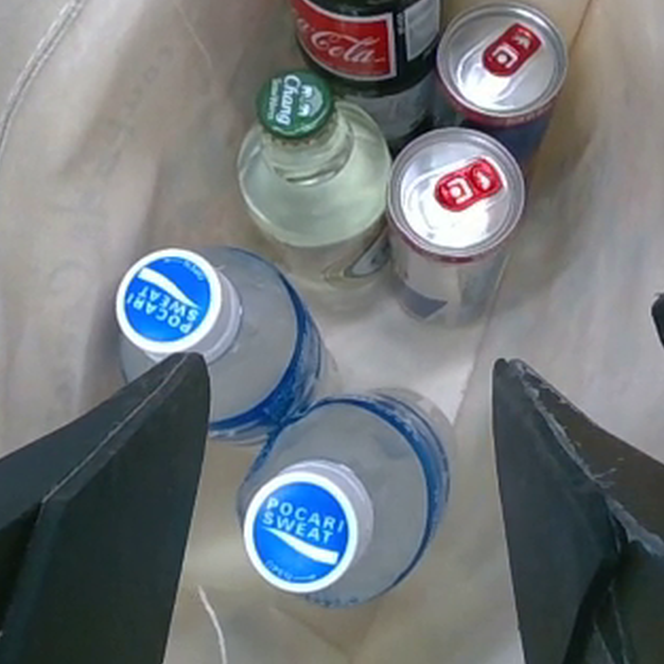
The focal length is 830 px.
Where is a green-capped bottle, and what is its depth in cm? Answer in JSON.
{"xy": [317, 155], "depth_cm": 29.9}
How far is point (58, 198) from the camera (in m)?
0.246
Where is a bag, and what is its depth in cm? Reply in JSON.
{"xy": [136, 20], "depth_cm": 25.0}
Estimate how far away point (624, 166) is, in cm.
32.2
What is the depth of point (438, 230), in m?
0.309
